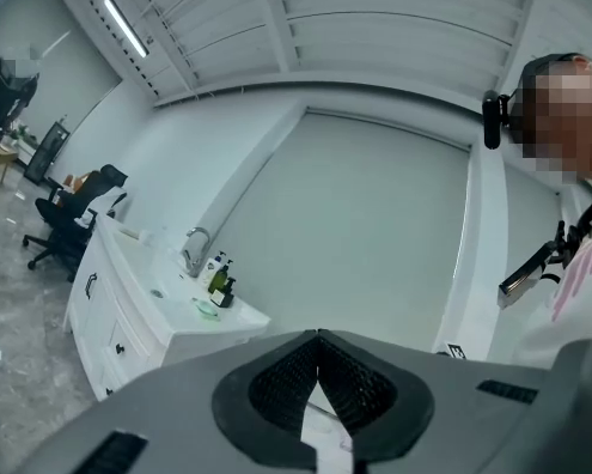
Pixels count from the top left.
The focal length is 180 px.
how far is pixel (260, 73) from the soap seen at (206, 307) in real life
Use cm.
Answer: It's about 219.8cm.
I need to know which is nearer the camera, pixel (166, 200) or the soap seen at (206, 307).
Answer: It looks like the soap seen at (206, 307) is nearer.
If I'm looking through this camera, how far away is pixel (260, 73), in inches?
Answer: Pixel (260, 73) sits about 60.9in away.
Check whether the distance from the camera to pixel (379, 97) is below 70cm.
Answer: no
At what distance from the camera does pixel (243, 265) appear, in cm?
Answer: 114.4cm from the camera.
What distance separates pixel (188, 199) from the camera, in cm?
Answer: It's about 127.3cm away.
